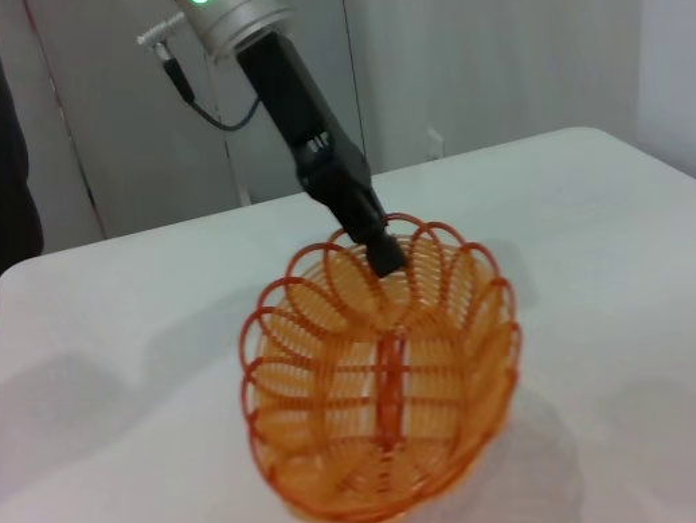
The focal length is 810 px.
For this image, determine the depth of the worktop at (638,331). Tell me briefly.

Around 547 mm.

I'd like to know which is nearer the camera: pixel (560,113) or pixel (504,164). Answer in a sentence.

It looks like pixel (504,164) is nearer.

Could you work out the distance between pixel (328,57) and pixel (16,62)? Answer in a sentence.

That's roughly 697 mm.

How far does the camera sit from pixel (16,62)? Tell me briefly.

Looks like 1780 mm.

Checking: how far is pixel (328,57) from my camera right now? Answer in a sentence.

It's about 1992 mm away.

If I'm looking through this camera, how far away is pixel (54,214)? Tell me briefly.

1997 mm or so.

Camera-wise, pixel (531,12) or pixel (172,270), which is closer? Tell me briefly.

Closer: pixel (172,270)

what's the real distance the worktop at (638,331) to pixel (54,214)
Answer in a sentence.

My estimate is 1715 mm.

